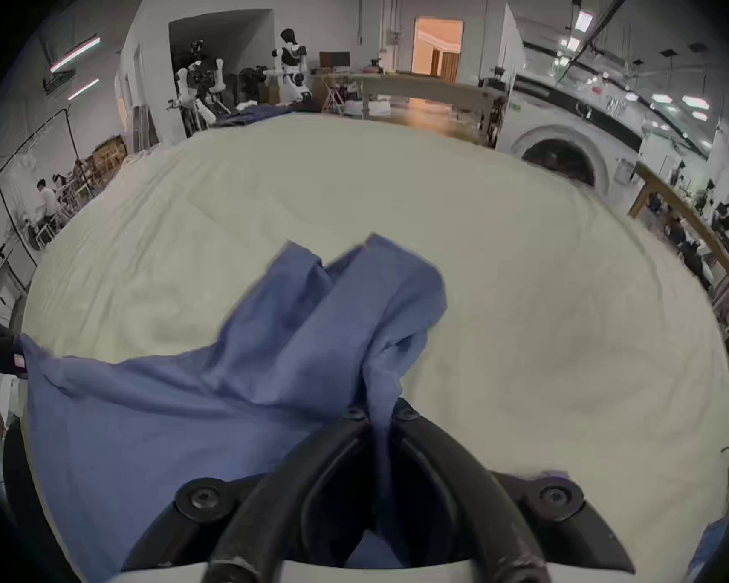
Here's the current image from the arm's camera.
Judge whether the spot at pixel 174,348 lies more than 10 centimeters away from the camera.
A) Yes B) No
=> A) Yes
